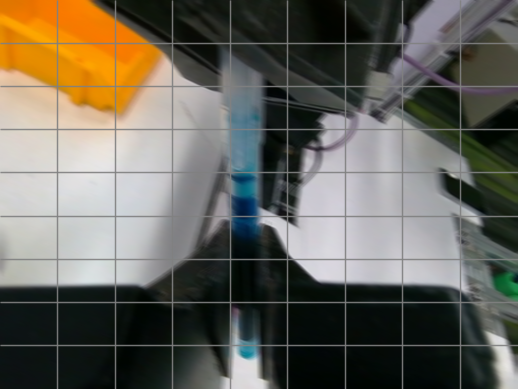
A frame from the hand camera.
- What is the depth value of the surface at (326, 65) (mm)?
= 98
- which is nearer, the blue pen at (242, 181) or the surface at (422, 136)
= blue pen at (242, 181)
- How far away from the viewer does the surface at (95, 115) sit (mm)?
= 448
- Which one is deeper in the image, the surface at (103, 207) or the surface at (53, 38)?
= surface at (53, 38)
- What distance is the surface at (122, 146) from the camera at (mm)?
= 447
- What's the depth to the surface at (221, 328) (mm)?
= 73
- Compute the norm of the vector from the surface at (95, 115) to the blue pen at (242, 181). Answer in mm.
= 417
